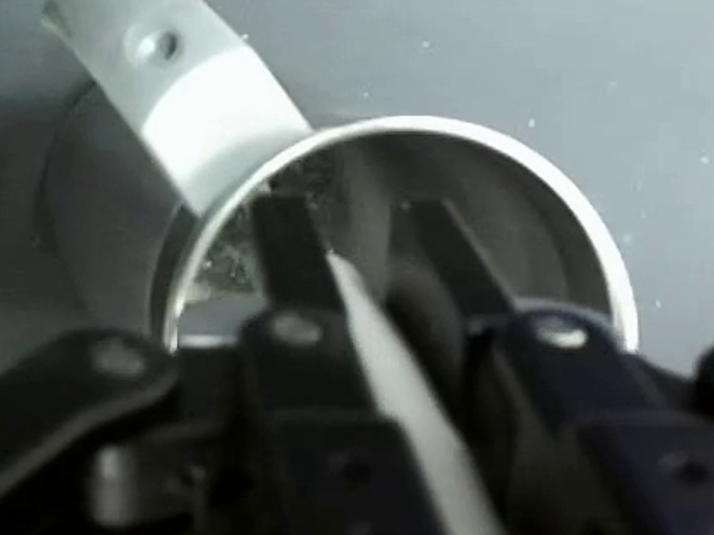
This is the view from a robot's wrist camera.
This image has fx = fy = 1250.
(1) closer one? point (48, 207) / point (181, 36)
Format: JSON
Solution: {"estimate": "point (181, 36)"}
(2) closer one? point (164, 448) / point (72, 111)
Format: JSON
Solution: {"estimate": "point (164, 448)"}
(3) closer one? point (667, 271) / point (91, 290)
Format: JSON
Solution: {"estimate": "point (91, 290)"}
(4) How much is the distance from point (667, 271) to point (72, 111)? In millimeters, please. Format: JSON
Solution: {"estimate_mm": 235}
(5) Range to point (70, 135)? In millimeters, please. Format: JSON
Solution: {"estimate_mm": 427}
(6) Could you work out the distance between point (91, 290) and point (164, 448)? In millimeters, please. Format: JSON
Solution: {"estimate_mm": 329}
